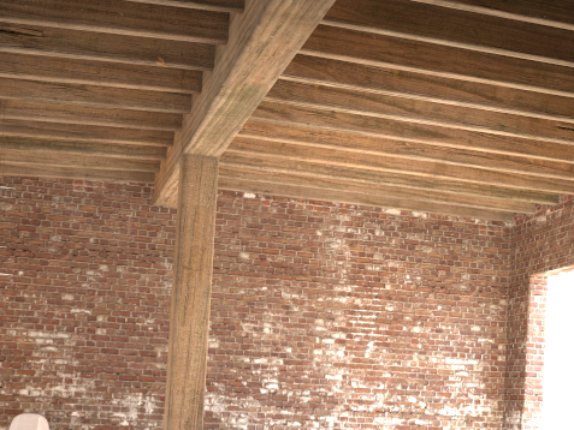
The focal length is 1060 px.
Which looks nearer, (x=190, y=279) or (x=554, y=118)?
(x=554, y=118)

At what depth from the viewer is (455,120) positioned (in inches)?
339

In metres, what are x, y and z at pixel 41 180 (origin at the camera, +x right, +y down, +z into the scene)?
(-2.48, -0.32, 11.38)

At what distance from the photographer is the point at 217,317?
11.5m

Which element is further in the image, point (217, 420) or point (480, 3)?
point (217, 420)

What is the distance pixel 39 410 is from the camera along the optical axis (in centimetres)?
1098

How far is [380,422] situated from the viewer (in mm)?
11728

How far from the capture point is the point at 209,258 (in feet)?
29.4

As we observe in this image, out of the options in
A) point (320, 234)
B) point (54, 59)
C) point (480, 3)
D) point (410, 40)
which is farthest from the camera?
point (320, 234)

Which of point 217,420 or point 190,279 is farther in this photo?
point 217,420

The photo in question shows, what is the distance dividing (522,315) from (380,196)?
2.15 metres

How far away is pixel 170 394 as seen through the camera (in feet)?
28.5

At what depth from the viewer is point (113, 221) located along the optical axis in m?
11.5

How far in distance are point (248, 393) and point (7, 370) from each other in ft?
7.99

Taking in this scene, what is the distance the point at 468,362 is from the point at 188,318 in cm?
443

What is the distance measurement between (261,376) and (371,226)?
2107mm

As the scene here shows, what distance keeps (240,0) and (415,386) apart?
6.48m

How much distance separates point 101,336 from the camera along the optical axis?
36.9 feet

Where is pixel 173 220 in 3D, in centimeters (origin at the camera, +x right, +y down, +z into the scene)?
(-119, 7, 1161)

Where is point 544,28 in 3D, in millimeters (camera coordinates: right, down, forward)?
(1656, -1208, 6922)

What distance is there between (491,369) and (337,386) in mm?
1876

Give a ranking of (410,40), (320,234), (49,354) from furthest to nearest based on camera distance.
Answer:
(320,234)
(49,354)
(410,40)

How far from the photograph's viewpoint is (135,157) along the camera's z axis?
10.4m
